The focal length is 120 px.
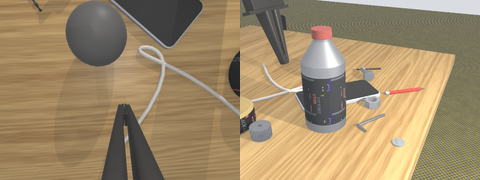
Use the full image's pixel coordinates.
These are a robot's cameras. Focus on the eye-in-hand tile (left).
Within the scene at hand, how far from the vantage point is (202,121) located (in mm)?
197

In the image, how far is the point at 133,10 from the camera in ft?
0.525

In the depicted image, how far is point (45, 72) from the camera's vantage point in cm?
17.1

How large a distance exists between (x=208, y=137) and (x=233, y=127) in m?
0.043

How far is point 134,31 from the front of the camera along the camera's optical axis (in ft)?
0.563

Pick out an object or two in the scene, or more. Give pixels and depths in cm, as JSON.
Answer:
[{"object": "ball", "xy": [96, 33], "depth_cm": 10.7}]

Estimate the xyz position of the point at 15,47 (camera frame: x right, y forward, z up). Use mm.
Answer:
(-143, 164, 58)

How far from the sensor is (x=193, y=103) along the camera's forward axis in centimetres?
19.2

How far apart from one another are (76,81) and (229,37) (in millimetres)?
233

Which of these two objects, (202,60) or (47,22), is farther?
(202,60)

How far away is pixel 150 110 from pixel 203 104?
0.270 ft

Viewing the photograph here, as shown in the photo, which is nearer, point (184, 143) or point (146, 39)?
point (146, 39)

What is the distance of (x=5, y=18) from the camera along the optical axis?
158 mm

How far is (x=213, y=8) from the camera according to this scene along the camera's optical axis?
0.175 meters

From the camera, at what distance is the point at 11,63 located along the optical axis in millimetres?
166

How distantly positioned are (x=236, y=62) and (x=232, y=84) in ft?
0.104

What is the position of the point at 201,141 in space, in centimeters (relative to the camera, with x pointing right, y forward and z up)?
(12.9, 20.1, -8.2)
